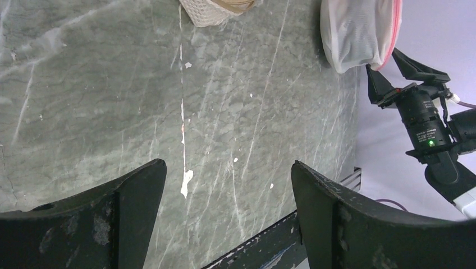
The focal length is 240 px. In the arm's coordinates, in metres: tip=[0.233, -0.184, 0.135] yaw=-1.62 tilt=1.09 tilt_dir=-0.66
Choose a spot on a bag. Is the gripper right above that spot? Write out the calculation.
Bag: at (361, 22)
Going straight down, the gripper lands at: (135, 146)
Gap right in the image ~ 0.323 m
Gap up in the image ~ 0.187 m
Image right, in the arm's axes = (cos(yaw), sin(yaw)) = (cos(-1.62), sin(-1.62)) = (-0.049, -0.999)
Image up, in the arm's axes = (-sin(yaw), cos(yaw)) = (0.999, -0.049)
Move = gap right * image right + gap up * image up = 0.323 * (-0.049, -0.999) + 0.187 * (0.999, -0.049) = (0.171, -0.332) m
New position = tip + move = (0.233, -0.184) + (0.171, -0.332) = (0.404, -0.516) m
Length of the move = sqrt(0.171**2 + (-0.332)**2) = 0.373 m
Lined up (within 0.02 m)? 0.373 >= 0.02, so no
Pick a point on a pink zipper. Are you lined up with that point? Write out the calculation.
Pink zipper: at (397, 17)
Going straight down, the gripper lands at: (135, 146)
Gap right in the image ~ 0.342 m
Gap up in the image ~ 0.189 m
Image right, in the arm's axes = (cos(yaw), sin(yaw)) = (cos(-1.62), sin(-1.62)) = (-0.049, -0.999)
Image up, in the arm's axes = (-sin(yaw), cos(yaw)) = (0.999, -0.049)
Move = gap right * image right + gap up * image up = 0.342 * (-0.049, -0.999) + 0.189 * (0.999, -0.049) = (0.172, -0.351) m
New position = tip + move = (0.233, -0.184) + (0.172, -0.351) = (0.405, -0.535) m
Length of the move = sqrt(0.172**2 + (-0.351)**2) = 0.391 m
Lined up (within 0.02 m)? 0.391 >= 0.02, so no
